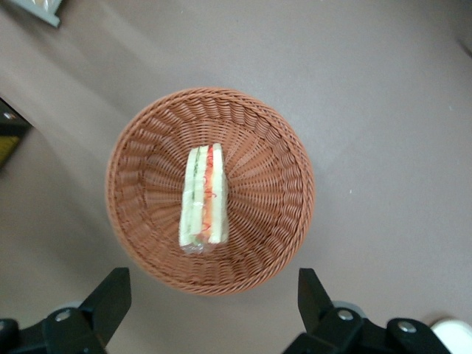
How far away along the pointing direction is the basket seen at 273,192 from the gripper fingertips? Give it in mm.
The fingertips would draw even with the basket seen at 273,192 after a forward move of 267 mm.
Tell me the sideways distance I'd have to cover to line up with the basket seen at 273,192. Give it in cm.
Measured sideways from the fingers, the position of the basket seen at 273,192 is 6.6 cm right.
